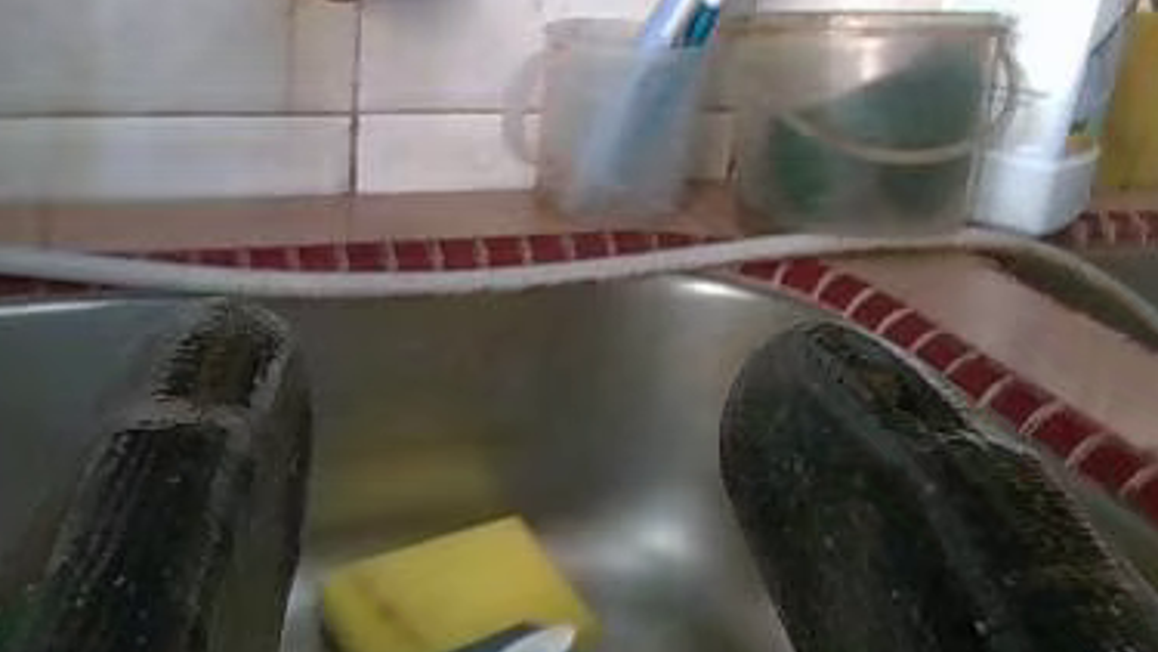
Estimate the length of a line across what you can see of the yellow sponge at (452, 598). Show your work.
Actual size ≈ 9.9 cm
Endpoints: (322, 619), (569, 581)
Size in the image = √((569 − 322)² + (619 − 581)²) = 250 px
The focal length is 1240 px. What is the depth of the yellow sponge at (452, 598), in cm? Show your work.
Distance = focal length × actual size ÷ size in the image = 1240 × 9.9 ÷ 250 = 49.1 cm
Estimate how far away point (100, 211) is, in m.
0.50
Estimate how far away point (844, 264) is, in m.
0.51
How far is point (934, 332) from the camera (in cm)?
45.3
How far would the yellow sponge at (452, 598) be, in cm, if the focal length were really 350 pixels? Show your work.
Distance = focal length × actual size ÷ size in the image = 350 × 9.9 ÷ 250 = 13.9 cm
